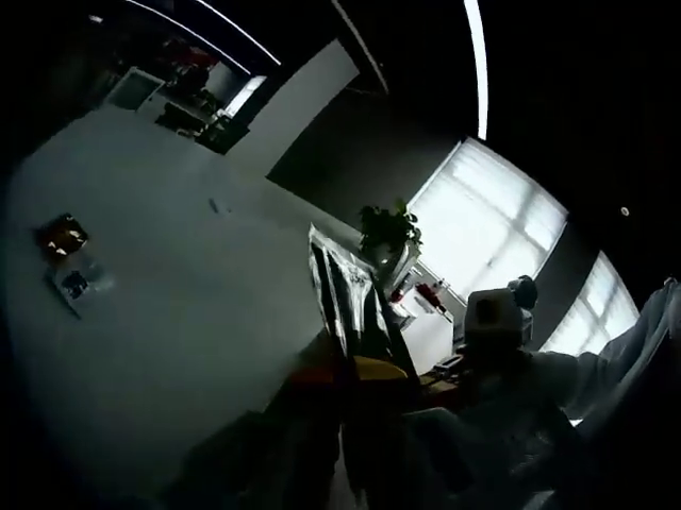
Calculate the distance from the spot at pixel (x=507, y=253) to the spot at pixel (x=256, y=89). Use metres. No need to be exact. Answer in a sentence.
I get 3.8 metres.

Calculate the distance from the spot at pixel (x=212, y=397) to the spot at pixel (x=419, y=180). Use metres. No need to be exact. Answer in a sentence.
I get 2.9 metres.

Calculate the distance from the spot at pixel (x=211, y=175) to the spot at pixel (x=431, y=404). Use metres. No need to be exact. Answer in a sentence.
I get 0.7 metres.

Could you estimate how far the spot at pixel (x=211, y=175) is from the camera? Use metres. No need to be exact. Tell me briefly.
0.5 metres from the camera.

